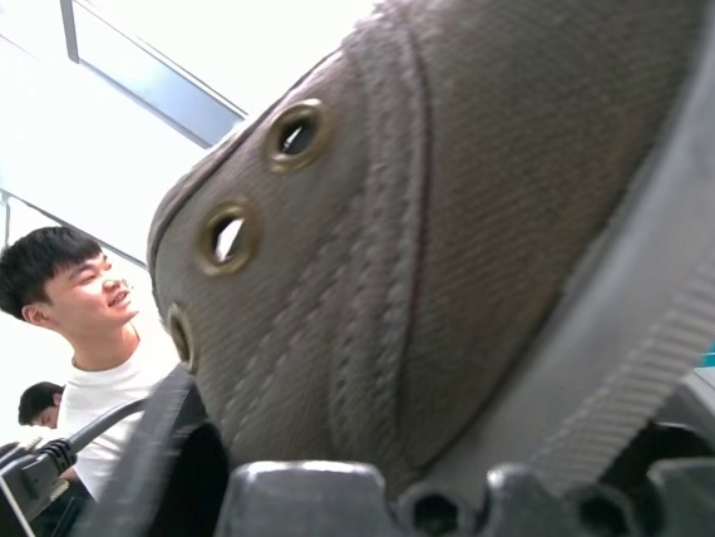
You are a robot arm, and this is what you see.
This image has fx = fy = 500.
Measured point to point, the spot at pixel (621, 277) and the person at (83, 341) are 104.8 cm apart.
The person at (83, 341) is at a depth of 94.2 cm.
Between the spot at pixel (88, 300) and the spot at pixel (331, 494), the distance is 100.1 cm.
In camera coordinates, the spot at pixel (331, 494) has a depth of 5.0 cm.
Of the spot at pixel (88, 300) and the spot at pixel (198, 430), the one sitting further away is the spot at pixel (88, 300).
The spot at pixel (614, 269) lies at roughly 6.3 cm from the camera.
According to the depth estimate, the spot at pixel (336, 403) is 6.1 cm from the camera.
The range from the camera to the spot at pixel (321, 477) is 5.1 cm.
